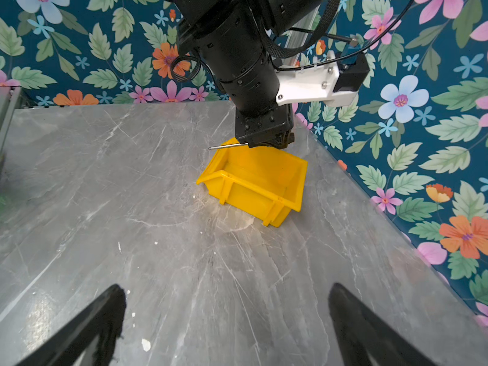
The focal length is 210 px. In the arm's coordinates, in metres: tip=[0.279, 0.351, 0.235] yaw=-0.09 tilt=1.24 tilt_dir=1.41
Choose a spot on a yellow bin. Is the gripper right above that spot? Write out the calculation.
Yellow bin: pixel (240, 182)
Where the gripper would land: (181, 352)
Offset right in the picture ~ 0.061 m
Offset up in the picture ~ 0.193 m
Picture right, in the arm's axes = (cos(yaw), sin(yaw)) = (cos(-0.09), sin(-0.09)) = (0.996, -0.090)
Picture up, in the arm's axes = (-sin(yaw), cos(yaw)) = (0.090, 0.996)
Move = offset right * picture right + offset up * picture up = 0.061 * (0.996, -0.090) + 0.193 * (0.090, 0.996) = (0.078, 0.187) m
Goal = tip + move = (0.279, 0.351) + (0.078, 0.187) = (0.357, 0.538) m
Length of the move = sqrt(0.078**2 + 0.187**2) = 0.203 m
Lined up (within 0.02 m)? 0.203 >= 0.02, so no
